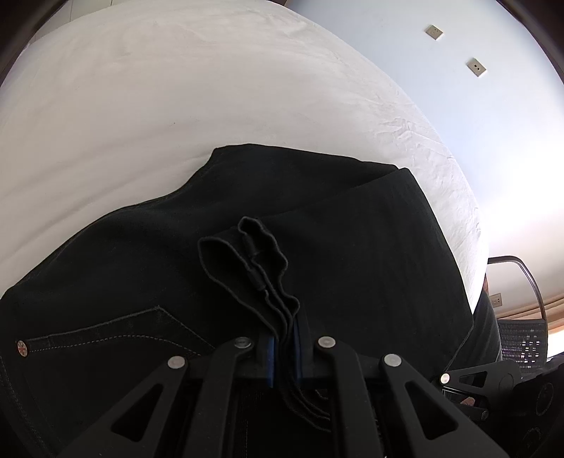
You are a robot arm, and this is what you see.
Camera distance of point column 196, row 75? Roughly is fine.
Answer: The depth of point column 196, row 75 is 8 inches.
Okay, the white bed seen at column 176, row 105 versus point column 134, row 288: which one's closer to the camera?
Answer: Looking at the white bed seen at column 176, row 105 and point column 134, row 288, what sits nearer the lens is point column 134, row 288.
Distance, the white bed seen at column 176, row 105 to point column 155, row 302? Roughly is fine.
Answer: The actual distance between the white bed seen at column 176, row 105 and point column 155, row 302 is close to 8 inches.
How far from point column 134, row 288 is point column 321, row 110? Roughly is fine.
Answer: The direct distance between point column 321, row 110 and point column 134, row 288 works out to 12 inches.
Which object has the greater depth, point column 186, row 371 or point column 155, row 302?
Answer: Depth comparison of point column 186, row 371 and point column 155, row 302: the farther is point column 155, row 302.
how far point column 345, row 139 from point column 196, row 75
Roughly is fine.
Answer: Point column 345, row 139 and point column 196, row 75 are 8 inches apart.
